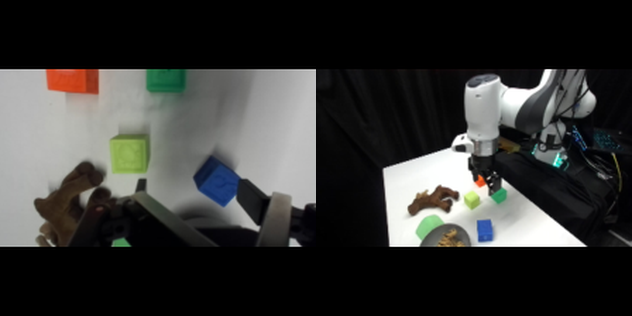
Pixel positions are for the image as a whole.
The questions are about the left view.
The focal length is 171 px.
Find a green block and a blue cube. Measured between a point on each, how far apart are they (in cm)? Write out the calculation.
Green block: pixel (167, 79), depth ≈ 23.9 cm
Blue cube: pixel (219, 181), depth ≈ 27.2 cm
Offset in the image plane ≈ 16.9 cm
Depth offset = 27.2 - 23.9 = 3.3 cm
Distance = sqrt(offset in the image plane^2 + depth offset^2) = sqrt(16.9^2 + 3.3^2) = 17.2 cm
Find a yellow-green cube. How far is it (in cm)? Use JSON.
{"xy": [130, 152], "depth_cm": 26.8}
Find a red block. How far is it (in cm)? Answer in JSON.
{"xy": [72, 79], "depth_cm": 24.1}
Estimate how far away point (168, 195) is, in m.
0.338
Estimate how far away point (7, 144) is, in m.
0.320
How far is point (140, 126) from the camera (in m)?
0.305
